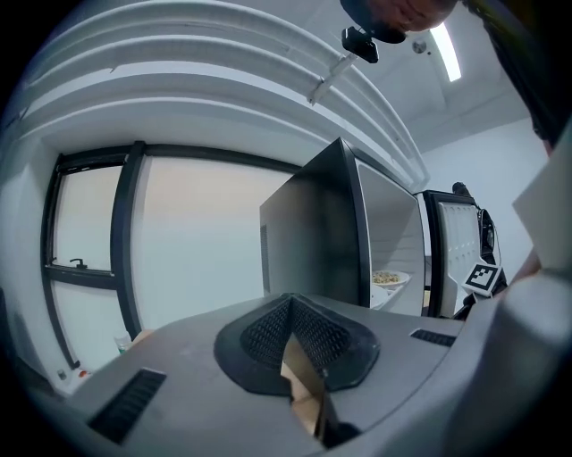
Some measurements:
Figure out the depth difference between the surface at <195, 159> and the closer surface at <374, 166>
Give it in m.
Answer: 0.603 m
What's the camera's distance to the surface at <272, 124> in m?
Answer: 0.749 m
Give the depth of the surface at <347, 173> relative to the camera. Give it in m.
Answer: 0.143 m
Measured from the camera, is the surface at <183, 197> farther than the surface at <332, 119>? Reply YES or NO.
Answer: NO
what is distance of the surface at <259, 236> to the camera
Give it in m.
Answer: 0.927 m
